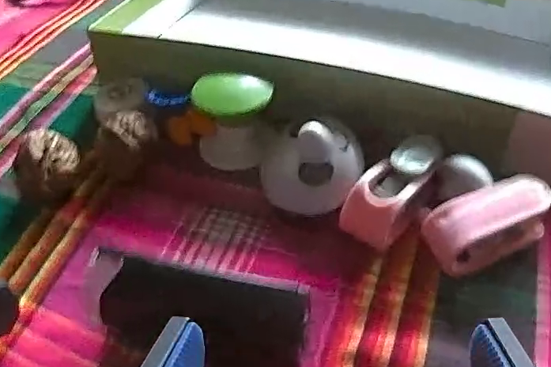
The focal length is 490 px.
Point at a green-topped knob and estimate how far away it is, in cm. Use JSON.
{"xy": [232, 104], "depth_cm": 18.0}
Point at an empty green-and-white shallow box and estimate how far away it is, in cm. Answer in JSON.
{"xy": [360, 28], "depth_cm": 28.8}
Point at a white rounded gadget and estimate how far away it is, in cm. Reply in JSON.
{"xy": [313, 167], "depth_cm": 17.6}
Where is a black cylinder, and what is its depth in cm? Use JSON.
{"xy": [210, 313], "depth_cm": 12.4}
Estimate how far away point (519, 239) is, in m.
0.167
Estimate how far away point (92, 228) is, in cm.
17.2
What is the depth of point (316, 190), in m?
0.173
